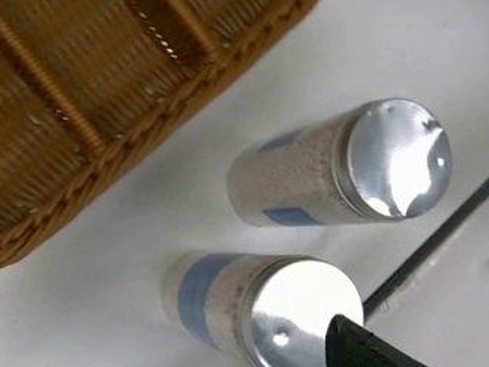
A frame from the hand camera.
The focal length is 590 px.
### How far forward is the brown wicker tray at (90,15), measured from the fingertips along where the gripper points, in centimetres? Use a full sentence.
Along the tool axis, the brown wicker tray at (90,15) sits beyond the tool tip by 27 cm.

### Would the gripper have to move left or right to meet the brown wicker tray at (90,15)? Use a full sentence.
The lateral correction needed for the brown wicker tray at (90,15) is to the left.

